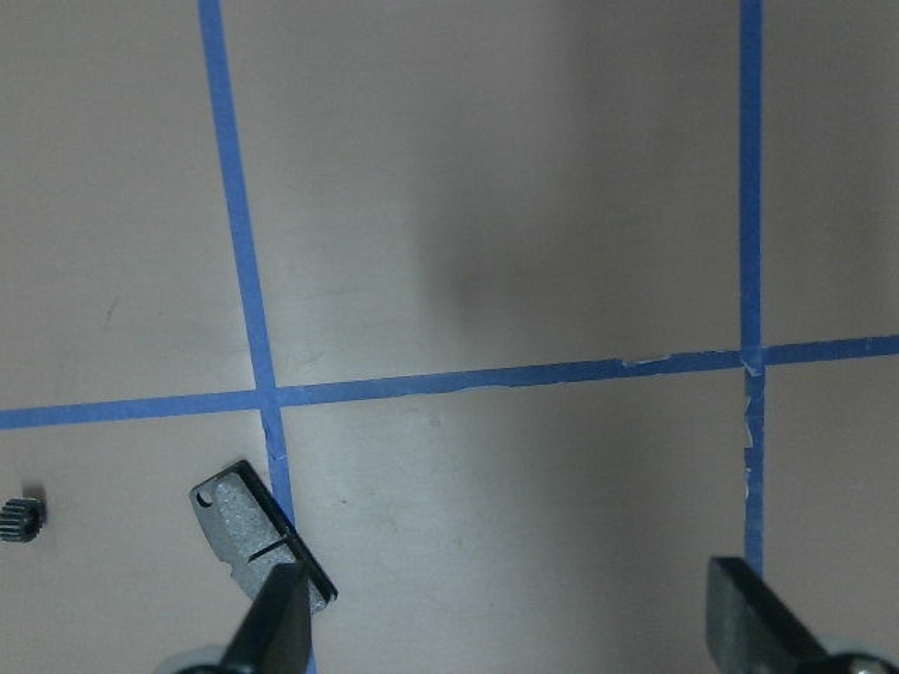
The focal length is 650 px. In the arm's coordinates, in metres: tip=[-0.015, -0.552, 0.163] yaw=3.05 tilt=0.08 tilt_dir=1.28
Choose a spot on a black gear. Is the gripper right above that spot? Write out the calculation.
Black gear: at (23, 513)
Spot straight below the gripper: (483, 393)
Offset right in the image ≈ -0.236 m
Offset up in the image ≈ -0.060 m
Image right, in the arm's axes = (cos(yaw), sin(yaw)) = (cos(3.05), sin(3.05)) = (-0.996, 0.091)
Image up, in the arm's axes = (-sin(yaw), cos(yaw)) = (-0.091, -0.996)
Move = offset right × image right + offset up × image up = -0.236 × (-0.996, 0.091) + (-0.060) × (-0.091, -0.996) = (0.241, 0.038) m
New position = tip + move = (-0.015, -0.552) + (0.241, 0.038) = (0.226, -0.514) m
Length of the move = √(0.241² + 0.038²) = 0.244 m
Lined up (within 0.02 m)? 0.244 ≥ 0.02, so no
